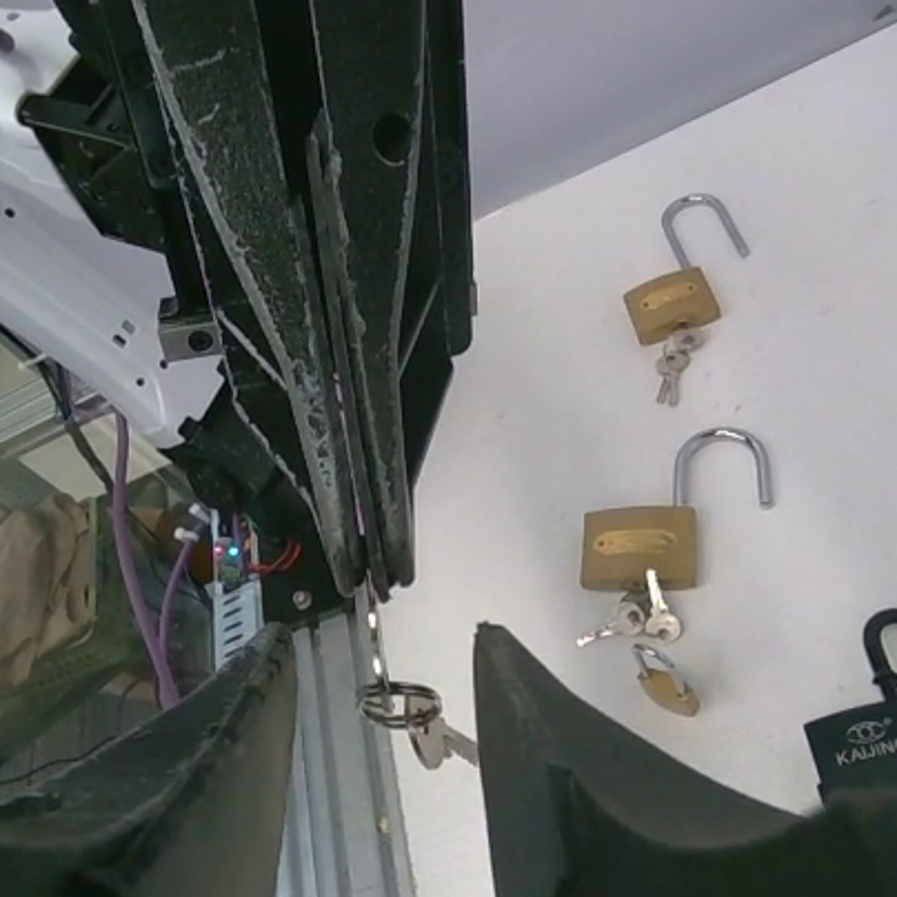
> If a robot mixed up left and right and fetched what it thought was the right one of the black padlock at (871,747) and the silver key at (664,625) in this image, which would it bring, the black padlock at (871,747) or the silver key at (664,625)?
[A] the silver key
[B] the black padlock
A
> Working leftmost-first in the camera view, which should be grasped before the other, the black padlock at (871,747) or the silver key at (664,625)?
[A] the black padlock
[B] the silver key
B
